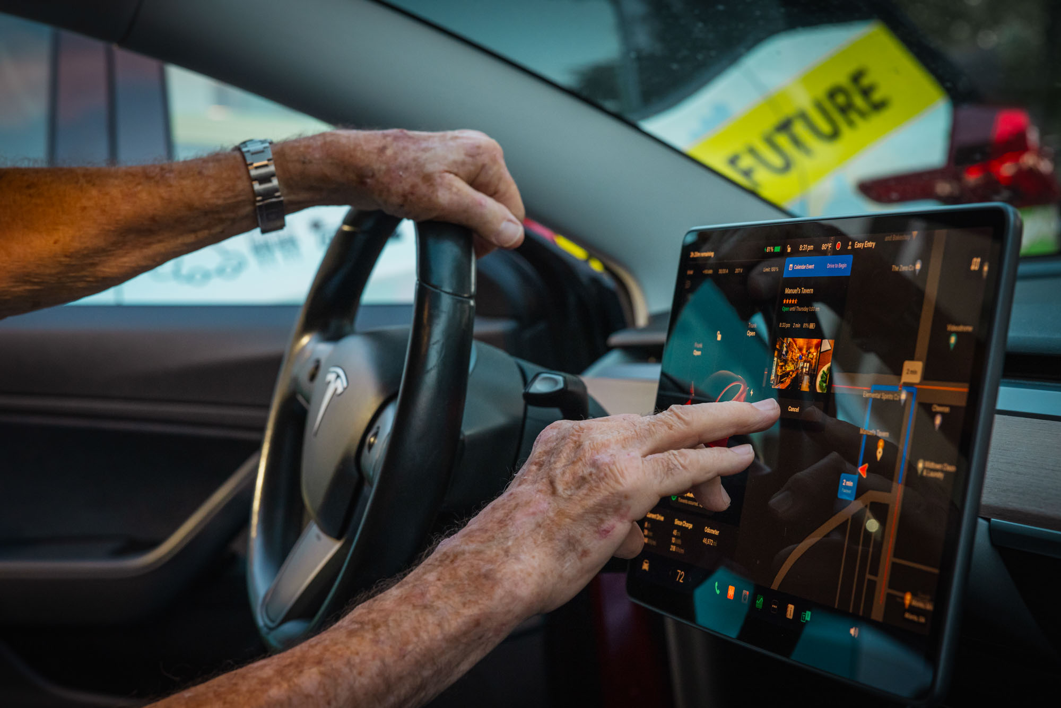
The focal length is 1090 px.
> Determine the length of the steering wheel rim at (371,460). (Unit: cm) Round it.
31 cm.
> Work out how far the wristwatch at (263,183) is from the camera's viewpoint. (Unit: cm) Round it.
79 cm.
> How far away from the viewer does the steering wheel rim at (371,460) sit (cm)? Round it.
73 cm.
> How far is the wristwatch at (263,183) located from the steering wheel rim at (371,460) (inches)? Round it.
9 in.
